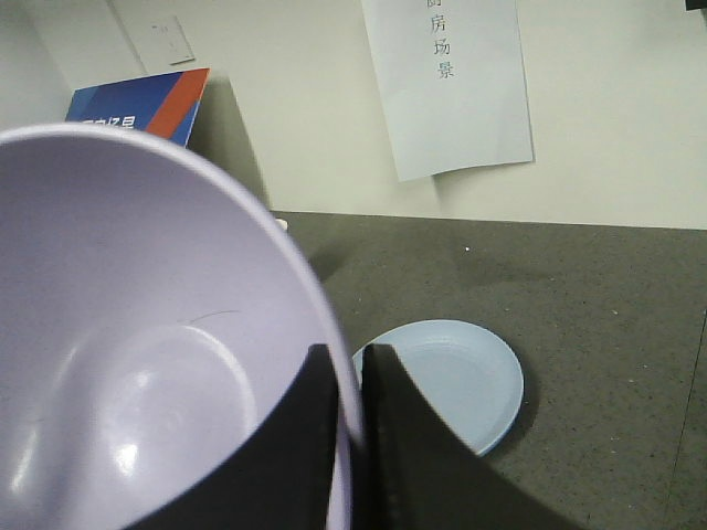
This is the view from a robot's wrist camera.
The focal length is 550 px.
Which is nearer to the camera, would you say: the point at (183, 126) or the point at (579, 181)?
1. the point at (183, 126)
2. the point at (579, 181)
2
The point at (506, 401) is how far from the camera?
1. 329 mm
2. 581 mm
3. 1816 mm
4. 1027 mm
2
Along the viewing direction, how far away is the point at (568, 186)?
1. 826 mm
2. 571 mm
3. 395 mm
1
